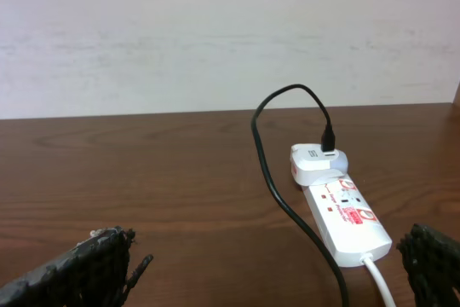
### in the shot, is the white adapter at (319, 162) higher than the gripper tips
yes

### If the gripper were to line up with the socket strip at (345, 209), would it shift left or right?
right

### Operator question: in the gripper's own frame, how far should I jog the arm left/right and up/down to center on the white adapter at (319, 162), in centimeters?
7.1 right, 8.4 down

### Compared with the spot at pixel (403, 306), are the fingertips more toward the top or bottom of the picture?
top

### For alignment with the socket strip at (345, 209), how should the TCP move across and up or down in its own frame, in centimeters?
9.5 right, 12.0 down

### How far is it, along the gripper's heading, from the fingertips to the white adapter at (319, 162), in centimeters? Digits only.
23.8

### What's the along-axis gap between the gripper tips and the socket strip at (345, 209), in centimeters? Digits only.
19.0

